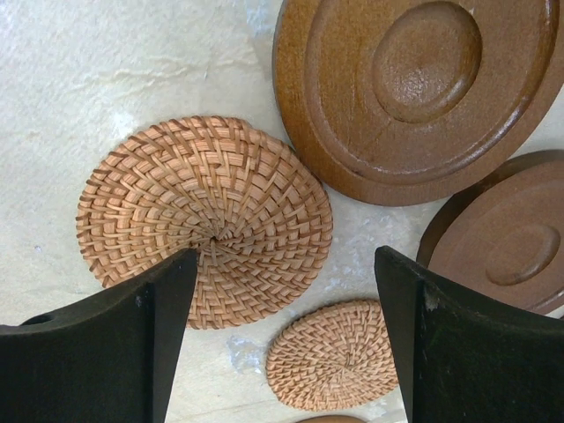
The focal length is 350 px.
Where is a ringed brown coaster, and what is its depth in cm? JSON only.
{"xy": [210, 185], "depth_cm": 13.5}
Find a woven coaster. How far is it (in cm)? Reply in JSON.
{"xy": [330, 361], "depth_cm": 20.4}
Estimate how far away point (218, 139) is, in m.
0.13
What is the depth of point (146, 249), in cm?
14.5
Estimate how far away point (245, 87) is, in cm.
12.4
